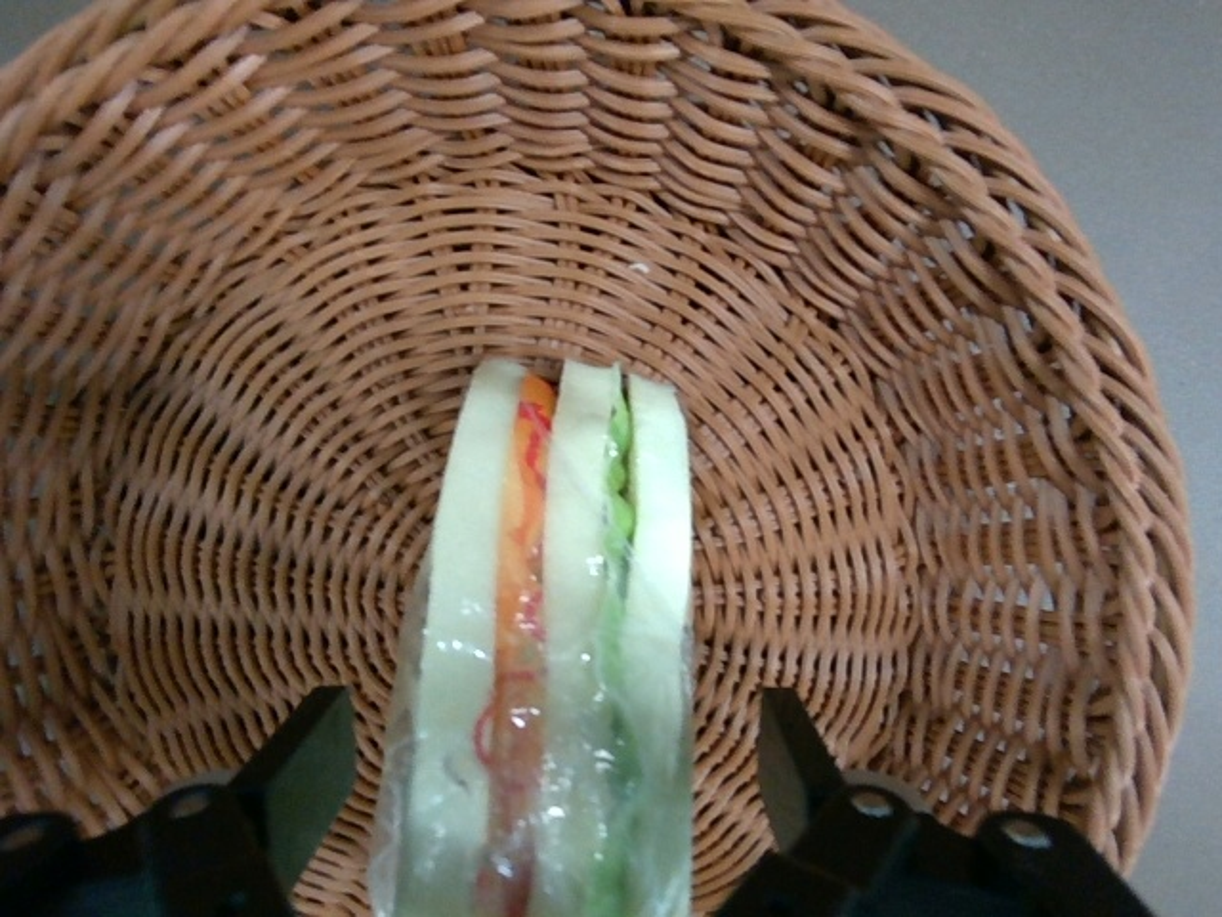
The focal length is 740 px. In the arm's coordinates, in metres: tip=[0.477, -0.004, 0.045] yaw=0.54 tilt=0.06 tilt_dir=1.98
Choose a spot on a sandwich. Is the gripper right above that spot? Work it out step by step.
Sandwich: pixel (554, 669)
Where the gripper would land: (561, 705)
Offset right in the picture ≈ 0.002 m
Offset up in the picture ≈ 0.021 m
Picture right, in the arm's axes = (cos(yaw), sin(yaw)) = (cos(0.54), sin(0.54)) = (0.858, 0.514)
Picture up, in the arm's axes = (-sin(yaw), cos(yaw)) = (-0.514, 0.858)
Move = offset right × picture right + offset up × picture up = 0.002 × (0.858, 0.514) + 0.021 × (-0.514, 0.858) = (-0.009, 0.019) m
Target = tip + move = (0.477, -0.004) + (-0.009, 0.019) = (0.468, 0.015) m
Distance to move = √((-0.009)² + 0.019²) = 0.021 m
Lined up (within 0.02 m)? 0.021 ≥ 0.02, so no
